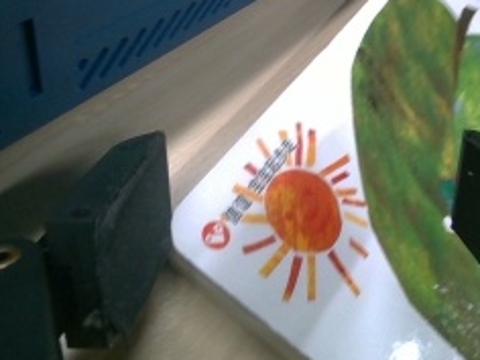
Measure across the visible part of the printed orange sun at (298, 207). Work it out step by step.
True size ≈ 4.5 cm
Endpoints: (292, 137), (308, 299)
Apparent size = √((308 − 292)² + (299 − 137)²) = 163 px
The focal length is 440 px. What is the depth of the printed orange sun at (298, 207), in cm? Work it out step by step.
Depth = focal length × true size ÷ apparent size = 440 × 4.5 ÷ 163 = 12.1 cm
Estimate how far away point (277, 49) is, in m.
0.16
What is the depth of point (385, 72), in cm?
15.8
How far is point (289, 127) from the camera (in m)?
0.13
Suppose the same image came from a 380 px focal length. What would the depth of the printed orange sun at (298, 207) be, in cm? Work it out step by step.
Depth = focal length × true size ÷ apparent size = 380 × 4.5 ÷ 163 = 10.5 cm
